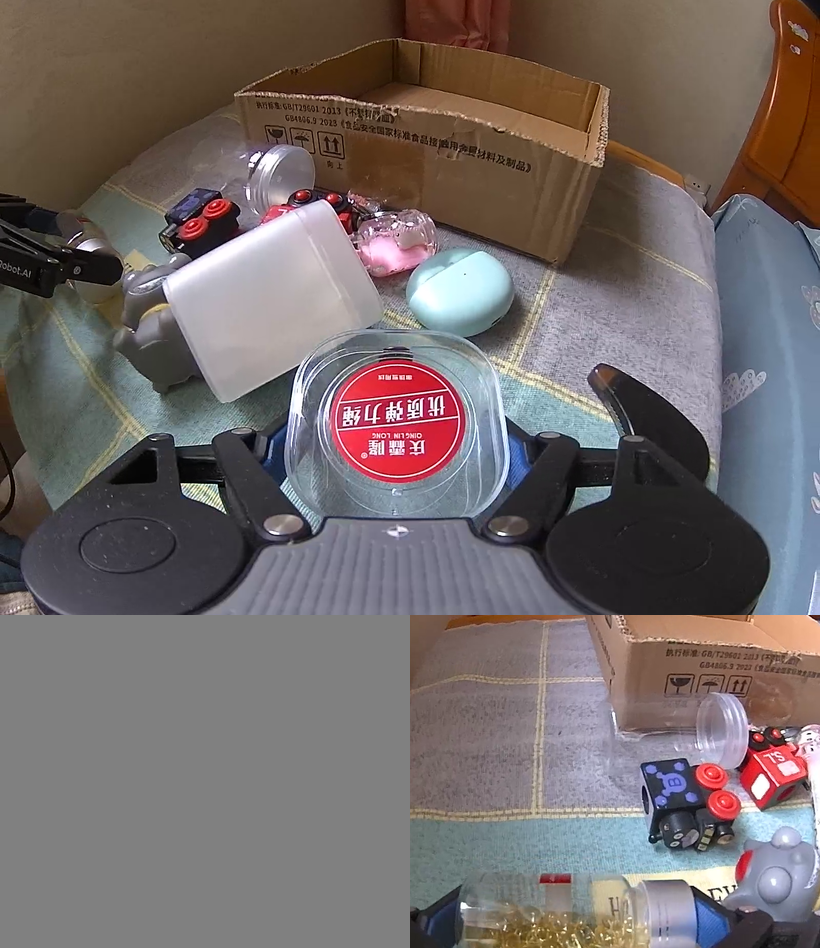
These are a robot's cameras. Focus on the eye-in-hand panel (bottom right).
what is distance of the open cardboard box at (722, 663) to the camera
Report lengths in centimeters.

22.0 centimeters.

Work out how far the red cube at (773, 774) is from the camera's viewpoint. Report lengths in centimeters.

Estimated at 20.4 centimeters.

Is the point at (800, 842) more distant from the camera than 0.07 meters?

yes

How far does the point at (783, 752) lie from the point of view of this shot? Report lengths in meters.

About 0.220 meters.

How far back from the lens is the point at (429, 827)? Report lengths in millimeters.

Approximately 182 millimeters.

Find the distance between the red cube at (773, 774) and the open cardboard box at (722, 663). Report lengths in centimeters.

8.1 centimeters or so.

